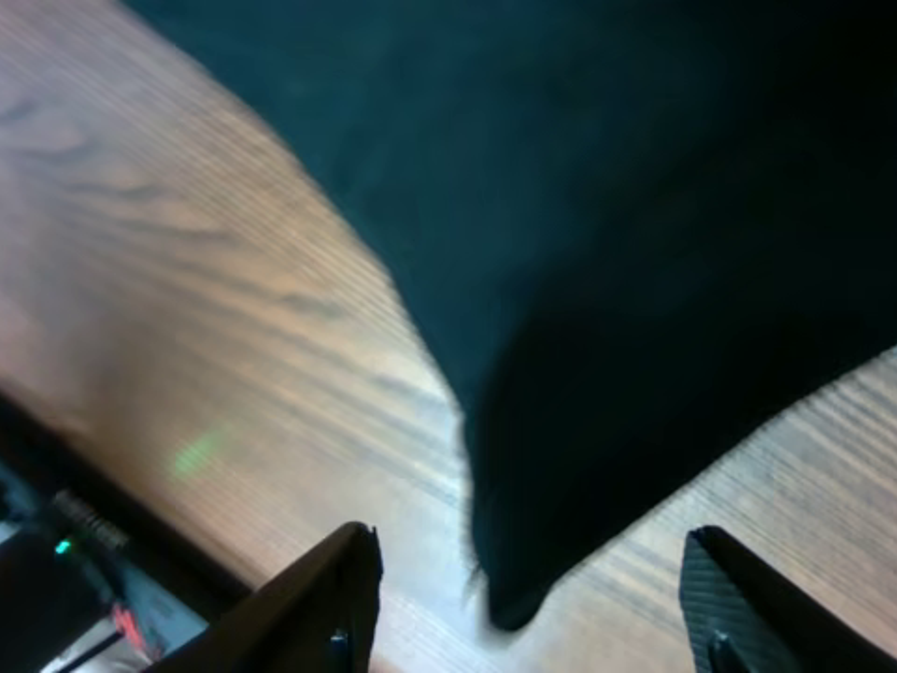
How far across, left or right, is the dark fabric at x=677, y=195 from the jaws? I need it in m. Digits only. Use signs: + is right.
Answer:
0.034
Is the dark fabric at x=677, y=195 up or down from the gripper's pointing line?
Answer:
up
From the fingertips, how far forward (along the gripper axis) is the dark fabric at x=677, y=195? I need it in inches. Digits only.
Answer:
2.7
